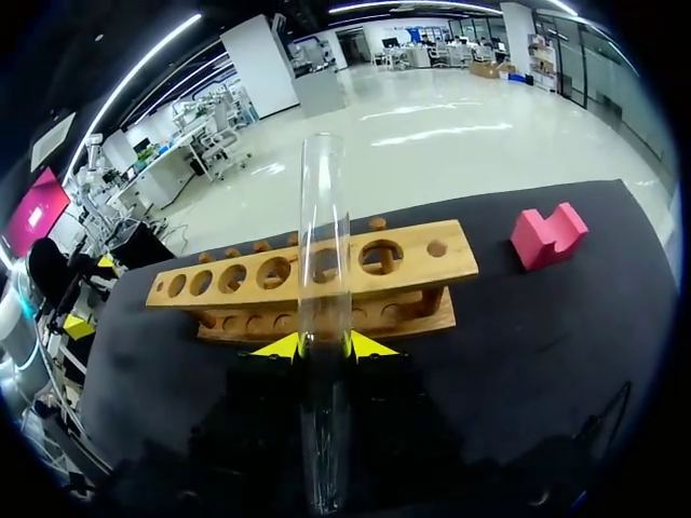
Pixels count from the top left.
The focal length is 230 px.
> What is the depth value of the point at (424, 286)?
(A) 0.10 m
(B) 0.16 m
A
> Can you tell how far the point at (432, 151) is from the camera?
(A) 6.21 m
(B) 1.76 m
(C) 3.30 m
B
> Next: the point at (442, 166) or the point at (477, 111), which is closer to the camera?
(A) the point at (442, 166)
(B) the point at (477, 111)
A
> From this vantage point, how far off is the point at (183, 149)?
(A) 0.47 m
(B) 2.99 m
(C) 0.88 m
(D) 1.62 m
B
> Need depth of the point at (187, 139) from the camera.
(A) 2.47 m
(B) 4.33 m
(C) 1.41 m
(D) 7.60 m
A
> Could you tell me how far apart the point at (424, 286) and the point at (442, 166) really are?
(A) 0.94 m
(B) 1.84 m
(C) 3.60 m
B
> How much distance separates the camera from the point at (265, 133)?
(A) 3.41 m
(B) 5.66 m
A
